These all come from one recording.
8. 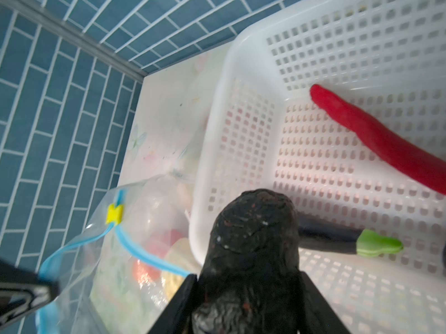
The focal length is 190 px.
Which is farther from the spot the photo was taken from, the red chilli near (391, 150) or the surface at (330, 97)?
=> the surface at (330, 97)
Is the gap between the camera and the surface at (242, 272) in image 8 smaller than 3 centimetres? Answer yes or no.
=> no
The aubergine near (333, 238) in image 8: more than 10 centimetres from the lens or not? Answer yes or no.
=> yes
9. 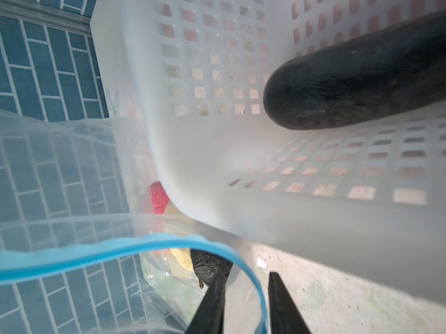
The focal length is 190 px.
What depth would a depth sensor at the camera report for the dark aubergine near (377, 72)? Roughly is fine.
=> roughly 8 centimetres
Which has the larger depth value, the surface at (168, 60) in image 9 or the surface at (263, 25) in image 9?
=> the surface at (263, 25) in image 9
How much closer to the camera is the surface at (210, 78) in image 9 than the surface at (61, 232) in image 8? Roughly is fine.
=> 50 centimetres
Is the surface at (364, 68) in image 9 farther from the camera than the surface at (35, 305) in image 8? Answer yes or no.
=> no
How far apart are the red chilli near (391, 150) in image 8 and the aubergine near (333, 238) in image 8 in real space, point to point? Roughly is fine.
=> roughly 10 centimetres
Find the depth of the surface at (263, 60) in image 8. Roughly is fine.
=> roughly 25 centimetres
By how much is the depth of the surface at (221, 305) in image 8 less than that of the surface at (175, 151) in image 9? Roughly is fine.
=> 5 centimetres
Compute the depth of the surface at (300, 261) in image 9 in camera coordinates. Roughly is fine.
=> roughly 17 centimetres
